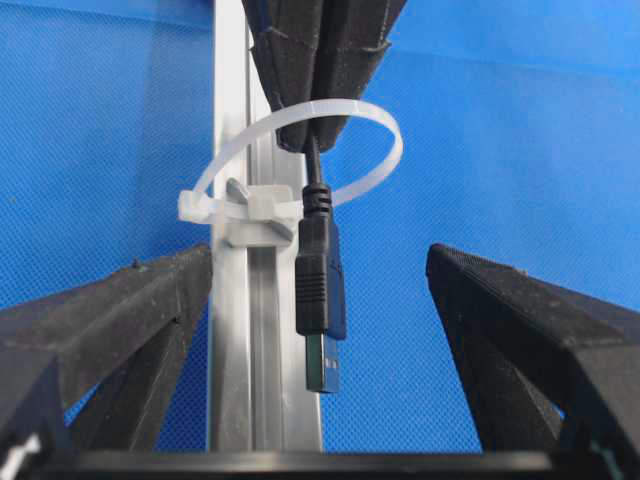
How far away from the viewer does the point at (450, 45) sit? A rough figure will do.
approximately 28 cm
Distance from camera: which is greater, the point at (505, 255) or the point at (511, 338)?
the point at (505, 255)
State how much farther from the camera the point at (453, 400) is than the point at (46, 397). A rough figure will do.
approximately 13 cm
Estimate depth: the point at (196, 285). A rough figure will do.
approximately 15 cm
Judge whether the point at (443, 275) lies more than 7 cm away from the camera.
yes
